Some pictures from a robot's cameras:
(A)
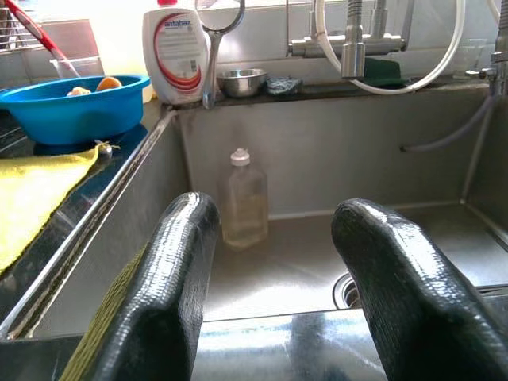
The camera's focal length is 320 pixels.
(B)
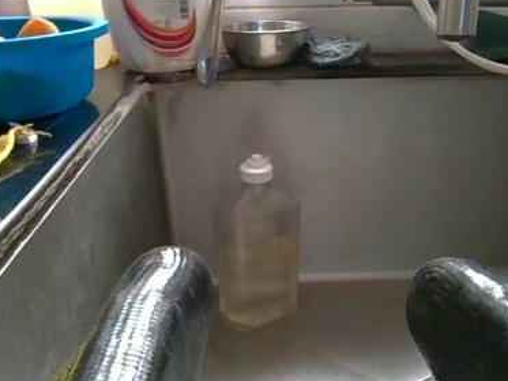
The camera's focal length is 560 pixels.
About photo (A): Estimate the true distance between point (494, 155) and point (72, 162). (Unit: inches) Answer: 24.4 inches
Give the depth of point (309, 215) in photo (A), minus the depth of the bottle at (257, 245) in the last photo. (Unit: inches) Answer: 4.3 inches
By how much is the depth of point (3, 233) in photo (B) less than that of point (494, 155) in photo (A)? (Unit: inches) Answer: 12.1 inches
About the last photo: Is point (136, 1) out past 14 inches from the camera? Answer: Yes
